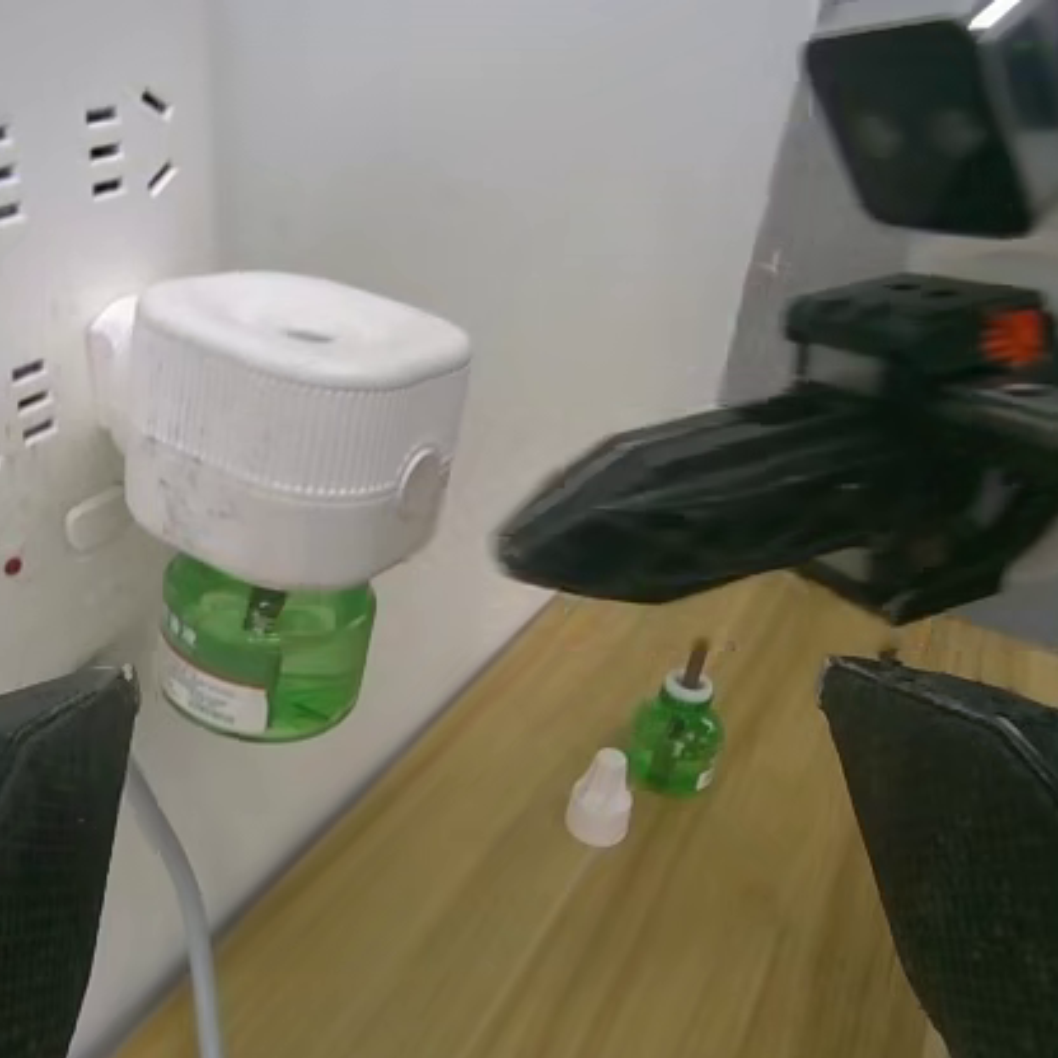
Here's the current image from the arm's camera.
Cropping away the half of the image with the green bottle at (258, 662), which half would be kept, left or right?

right

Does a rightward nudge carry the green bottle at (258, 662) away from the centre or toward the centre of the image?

toward the centre

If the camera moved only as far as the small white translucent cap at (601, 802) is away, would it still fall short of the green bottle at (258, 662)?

no

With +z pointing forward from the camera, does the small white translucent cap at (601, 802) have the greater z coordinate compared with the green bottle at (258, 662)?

yes

